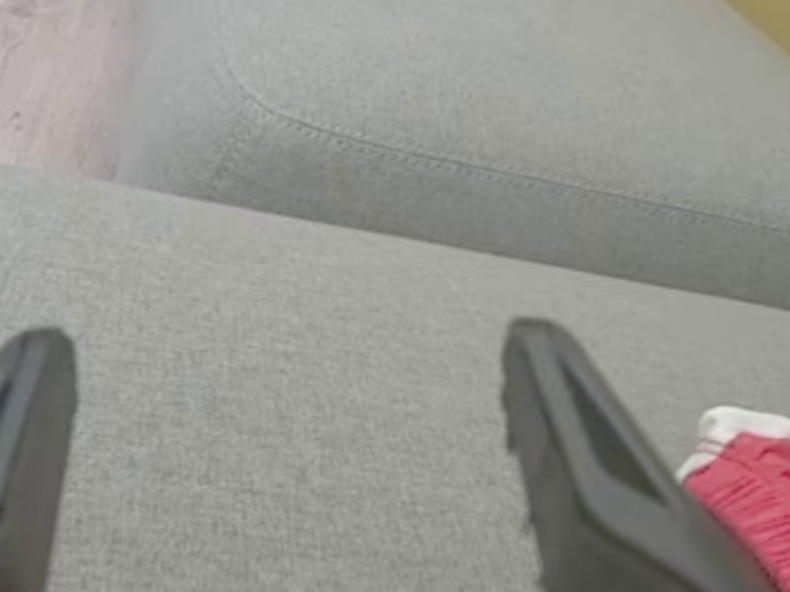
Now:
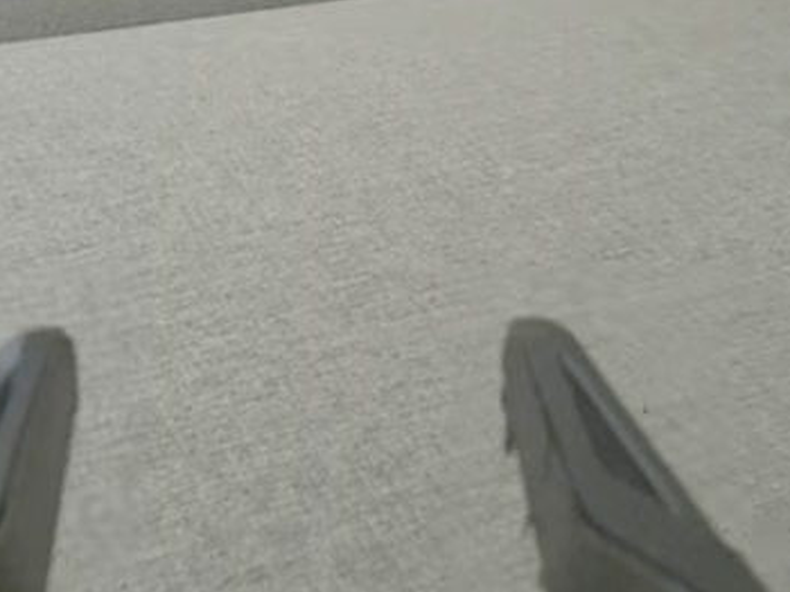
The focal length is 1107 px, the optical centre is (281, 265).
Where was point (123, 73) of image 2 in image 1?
[537, 307]
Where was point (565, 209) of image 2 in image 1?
out of view
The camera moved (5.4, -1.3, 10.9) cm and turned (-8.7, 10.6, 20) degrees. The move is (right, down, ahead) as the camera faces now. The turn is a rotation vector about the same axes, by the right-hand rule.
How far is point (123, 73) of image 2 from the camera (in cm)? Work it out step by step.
In image 1: (537, 307)
Lens distortion: small
With the camera's turn undone = (537, 307) rotated by (8.7, -10.6, -20) degrees = (303, 88)
Parallax in x = 303 − 123 = 180 px
Pixels from centre = 303 − 281 = 22 px
Depth = (focal length × move right − pixels from centre × move ahead) / parallax = (1107 × 5.4 − 22 × 10.9) / 180 = (5977.8 − 239.8) / 180 = 5738 / 180 = 31.9 cm
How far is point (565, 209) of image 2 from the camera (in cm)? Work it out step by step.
In image 1: out of view, so can't triangulate
Depth ≈ 25.1 cm
